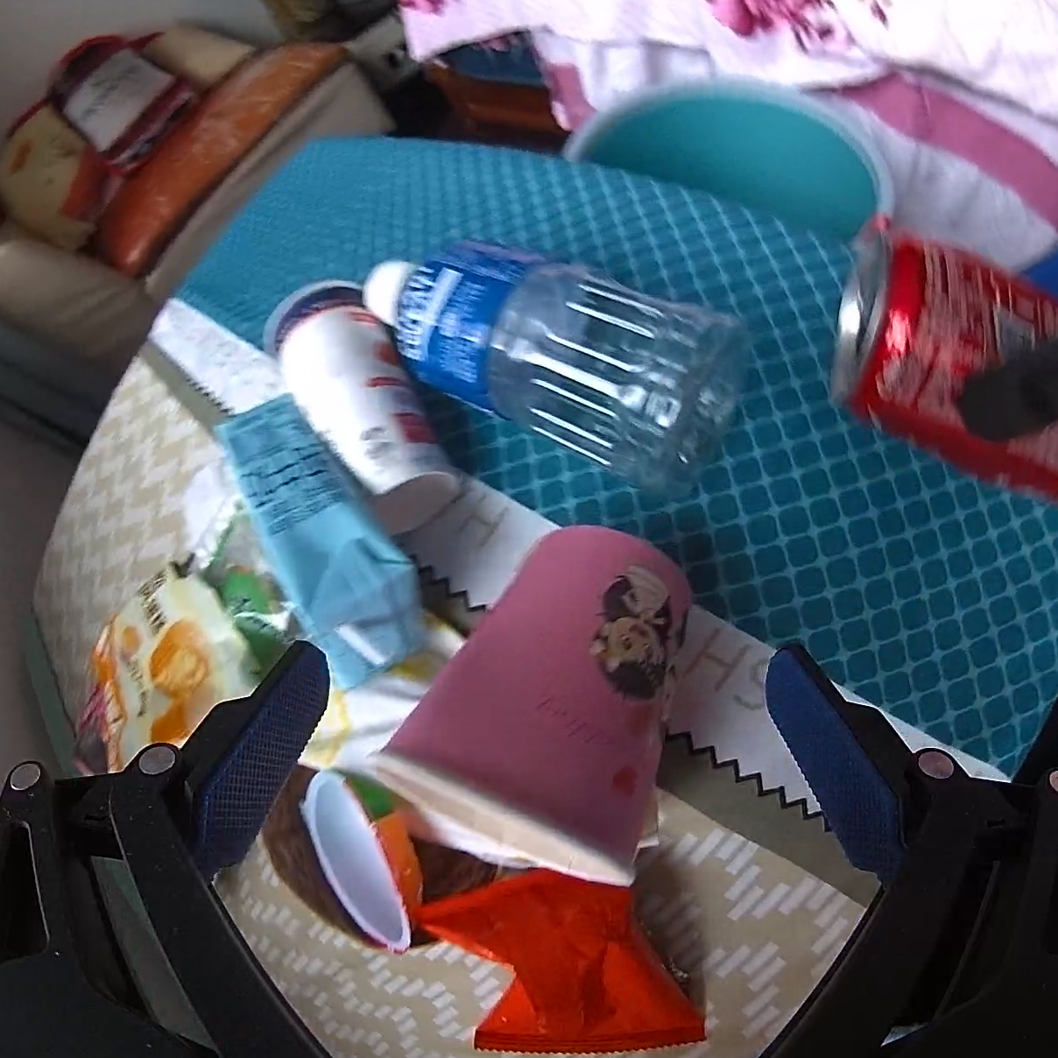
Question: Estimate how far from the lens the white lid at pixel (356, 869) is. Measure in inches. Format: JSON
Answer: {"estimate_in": 6.0}

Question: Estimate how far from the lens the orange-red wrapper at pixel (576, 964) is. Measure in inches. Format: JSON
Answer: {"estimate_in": 4.9}

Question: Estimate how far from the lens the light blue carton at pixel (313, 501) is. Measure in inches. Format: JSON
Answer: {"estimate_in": 6.9}

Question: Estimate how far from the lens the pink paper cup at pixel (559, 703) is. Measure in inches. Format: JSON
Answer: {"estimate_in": 4.7}

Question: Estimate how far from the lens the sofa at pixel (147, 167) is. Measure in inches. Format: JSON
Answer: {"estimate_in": 31.2}

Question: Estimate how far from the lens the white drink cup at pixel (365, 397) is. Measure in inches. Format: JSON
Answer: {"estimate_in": 8.0}

